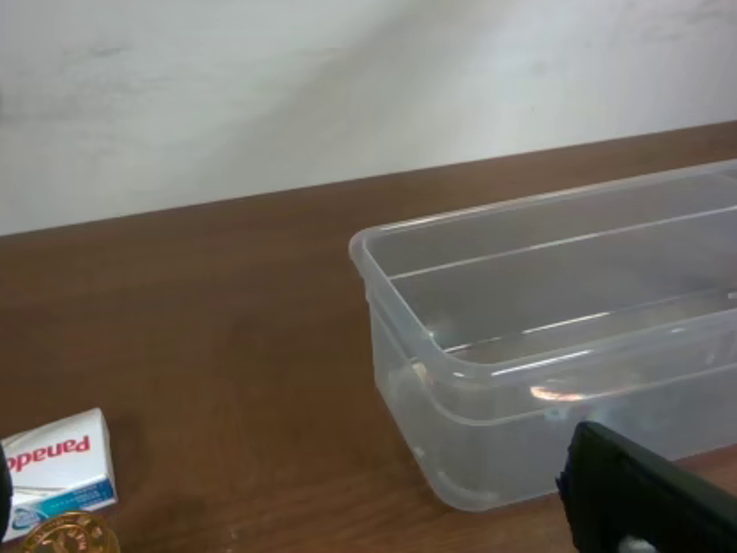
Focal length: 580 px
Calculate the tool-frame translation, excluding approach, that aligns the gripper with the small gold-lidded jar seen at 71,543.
Move the gripper 8.4 cm to the left and 12.6 cm down.
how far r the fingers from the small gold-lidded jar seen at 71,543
Distance is 17.0 cm.
